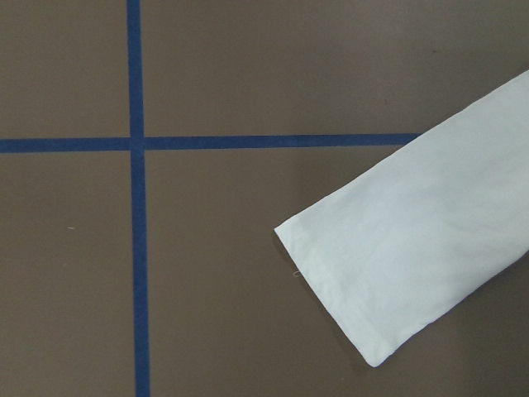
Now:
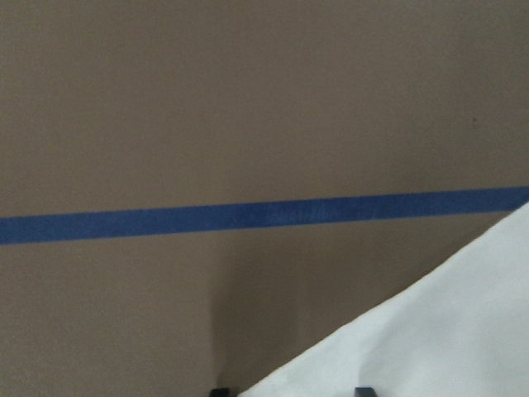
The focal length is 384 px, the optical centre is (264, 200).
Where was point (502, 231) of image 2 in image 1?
[402, 154]
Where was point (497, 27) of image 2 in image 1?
[396, 57]
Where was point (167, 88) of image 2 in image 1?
[240, 79]
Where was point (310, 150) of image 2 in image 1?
[308, 111]
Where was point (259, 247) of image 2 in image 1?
[284, 158]
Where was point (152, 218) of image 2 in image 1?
[232, 141]
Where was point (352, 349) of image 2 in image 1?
[330, 209]
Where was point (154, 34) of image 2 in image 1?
[233, 54]
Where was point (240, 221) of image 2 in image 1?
[274, 144]
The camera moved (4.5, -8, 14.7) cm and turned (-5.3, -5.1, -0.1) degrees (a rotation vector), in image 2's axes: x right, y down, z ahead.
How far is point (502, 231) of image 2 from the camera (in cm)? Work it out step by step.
In image 1: (402, 154)
Lens distortion: small
Corrected for the turn = (402, 154) rotated by (5.3, 5.1, 0.1) degrees = (445, 115)
Disparity in y = 115 - 231 = -116 px
Pixels from centre = 115 - 200 = -85 px
Depth = (focal length × move down - pixels from centre × move ahead) / disparity = (384 × (-8) - (-85) × 14.7) / (-116) = (-3072 - (-1249.5)) / (-116) = -1822.5 / (-116) = 15.7 cm
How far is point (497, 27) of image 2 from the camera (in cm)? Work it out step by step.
In image 1: (396, 57)
Lens distortion: small
Corrected for the turn = (396, 57) rotated by (5.3, 5.1, 0.1) degrees = (442, 9)
Disparity in x = 442 - 497 = -55 px
Pixels from centre = 442 - 264 = 178 px
Depth = (focal length × move right - pixels from centre × move ahead) / disparity = (384 × 4.5 - 178 × 14.7) / (-55) = (1728 - 2616.6) / (-55) = -888.6 / (-55) = 16.2 cm
